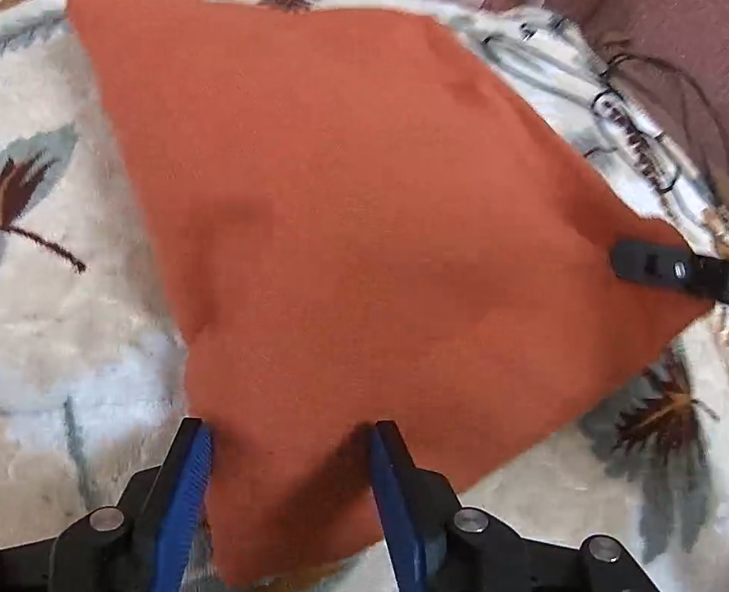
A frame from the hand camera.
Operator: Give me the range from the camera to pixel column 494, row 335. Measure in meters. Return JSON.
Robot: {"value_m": 0.164}
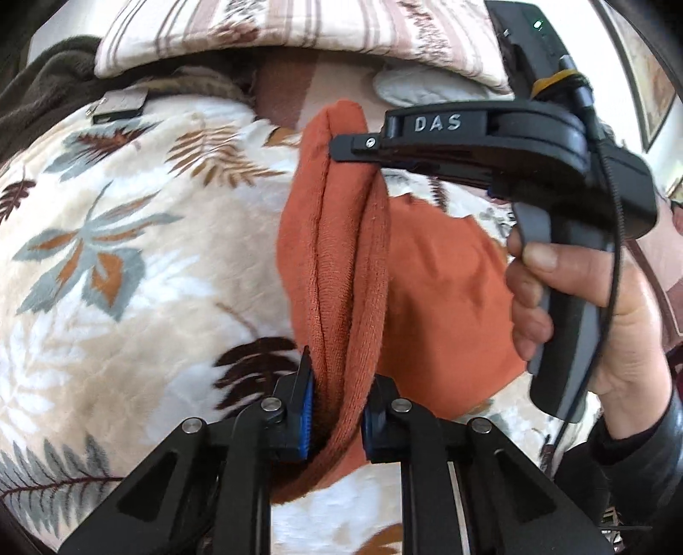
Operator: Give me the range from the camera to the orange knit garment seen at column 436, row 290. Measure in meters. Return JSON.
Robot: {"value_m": 0.274}
